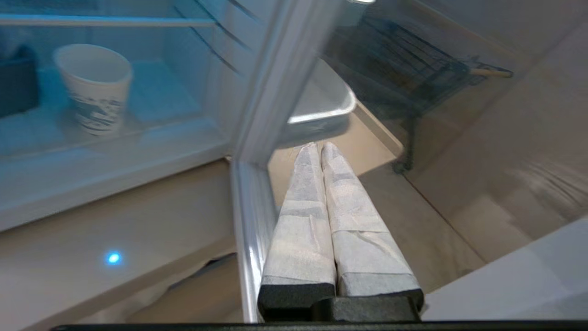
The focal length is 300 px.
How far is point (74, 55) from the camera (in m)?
0.369
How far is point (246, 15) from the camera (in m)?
0.361
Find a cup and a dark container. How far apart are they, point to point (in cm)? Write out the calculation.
Cup: at (94, 87), depth ≈ 36.3 cm
Dark container: at (17, 87), depth ≈ 37.6 cm
Gap across the image ≈ 10.5 cm
Depth gap = 37.6 - 36.3 = 1.3 cm
Distance = √(gap across the image² + depth gap²) = √(10.5² + 1.3²) = 10.6 cm
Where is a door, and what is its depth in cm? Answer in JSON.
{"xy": [276, 82], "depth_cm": 37.8}
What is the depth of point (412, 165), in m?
1.946
